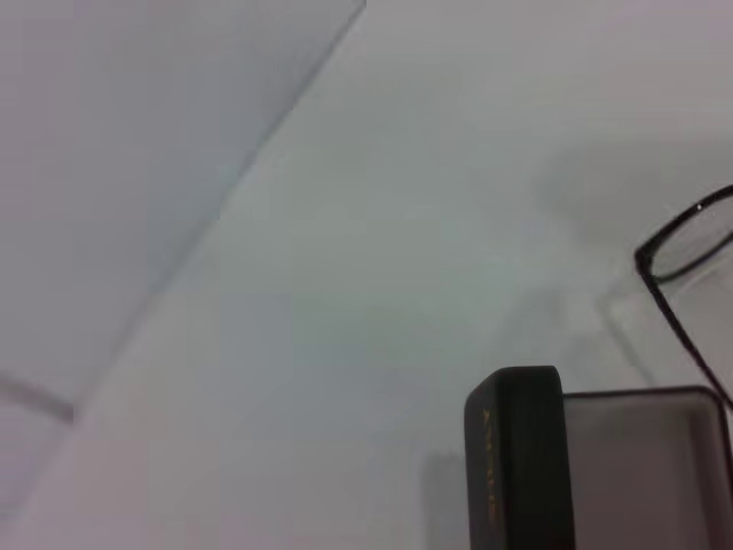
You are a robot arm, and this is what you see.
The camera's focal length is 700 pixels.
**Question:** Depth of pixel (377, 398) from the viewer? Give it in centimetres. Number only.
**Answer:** 35.6

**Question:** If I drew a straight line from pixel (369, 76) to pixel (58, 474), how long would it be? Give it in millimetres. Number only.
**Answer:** 304

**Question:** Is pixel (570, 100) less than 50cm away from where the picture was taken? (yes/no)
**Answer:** yes

